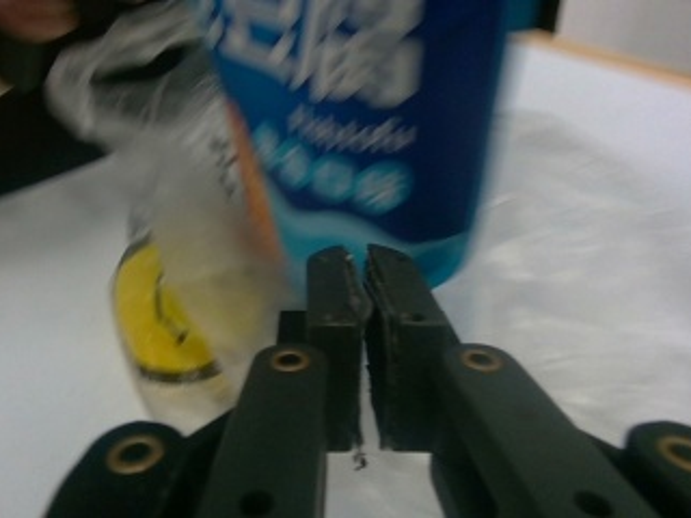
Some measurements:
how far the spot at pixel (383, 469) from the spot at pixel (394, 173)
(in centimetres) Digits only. 11.4
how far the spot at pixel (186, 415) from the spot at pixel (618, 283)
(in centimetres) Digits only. 20.9
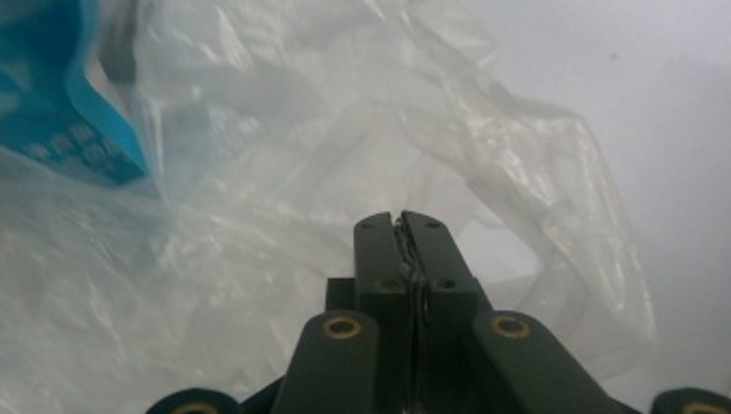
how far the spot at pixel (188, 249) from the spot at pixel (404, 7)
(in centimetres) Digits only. 14.6
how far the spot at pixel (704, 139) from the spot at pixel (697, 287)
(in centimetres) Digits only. 6.4
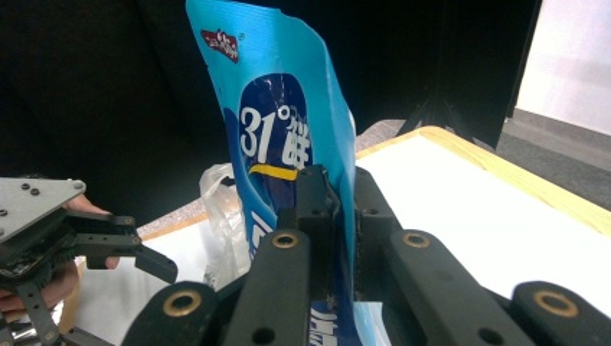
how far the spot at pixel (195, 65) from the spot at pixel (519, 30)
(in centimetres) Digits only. 105.9
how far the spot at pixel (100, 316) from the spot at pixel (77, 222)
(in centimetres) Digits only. 12.2
